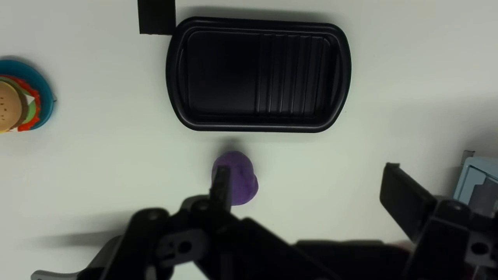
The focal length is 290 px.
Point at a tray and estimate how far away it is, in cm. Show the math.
Location: (223, 73)
Endpoints: (166, 73), (350, 76)
Size in the image = sqrt((350 - 166)^2 + (76 - 73)^2) = 184 px
Actual size: about 25.4 cm
Distance from the camera = focal length * actual size / size in the image = 290 * 25.4 / 184 = 40.0 cm
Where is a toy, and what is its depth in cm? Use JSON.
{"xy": [243, 181], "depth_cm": 40.0}
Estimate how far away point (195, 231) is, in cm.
11.1
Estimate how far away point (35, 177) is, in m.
0.45
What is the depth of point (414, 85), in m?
0.44
